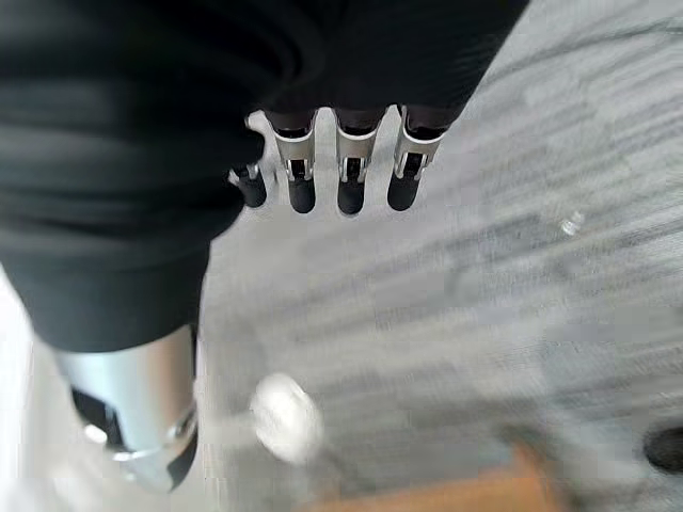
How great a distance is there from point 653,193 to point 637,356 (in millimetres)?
240

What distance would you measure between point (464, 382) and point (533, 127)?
0.454 m

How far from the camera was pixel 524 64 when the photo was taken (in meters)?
0.599

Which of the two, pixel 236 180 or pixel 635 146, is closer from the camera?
pixel 236 180

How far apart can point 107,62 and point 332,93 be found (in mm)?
53

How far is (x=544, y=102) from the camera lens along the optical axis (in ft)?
1.889

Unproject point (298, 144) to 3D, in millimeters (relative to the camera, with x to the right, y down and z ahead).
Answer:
(-10, -49, 128)

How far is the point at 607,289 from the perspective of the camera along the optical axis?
50.4 centimetres

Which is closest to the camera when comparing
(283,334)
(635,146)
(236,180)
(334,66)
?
(334,66)

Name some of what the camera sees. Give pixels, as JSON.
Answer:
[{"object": "grey floor", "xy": [512, 277]}]

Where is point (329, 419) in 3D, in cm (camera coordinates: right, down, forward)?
(0.8, 30.3, 69.5)

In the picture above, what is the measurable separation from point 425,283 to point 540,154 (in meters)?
0.287

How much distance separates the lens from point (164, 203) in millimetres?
49

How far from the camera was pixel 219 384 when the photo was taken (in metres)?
0.814

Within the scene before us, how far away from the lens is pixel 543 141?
569 mm

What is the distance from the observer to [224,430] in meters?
0.792

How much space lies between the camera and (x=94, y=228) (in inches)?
1.68

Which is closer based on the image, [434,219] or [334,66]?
[334,66]
